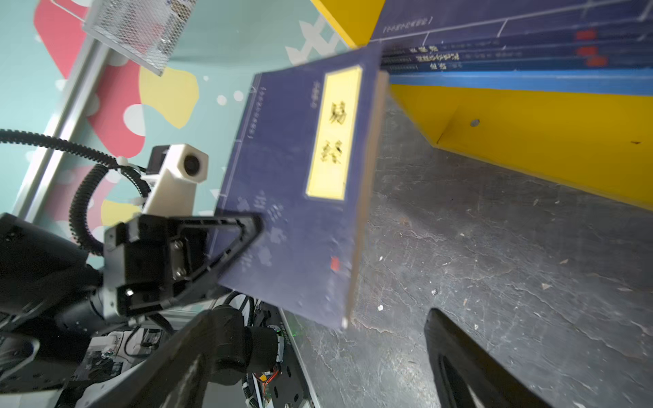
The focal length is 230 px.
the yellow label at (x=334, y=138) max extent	9.5 cm.
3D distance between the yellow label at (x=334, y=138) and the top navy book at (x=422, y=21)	10.2 cm.
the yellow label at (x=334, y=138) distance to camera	17.0 cm.
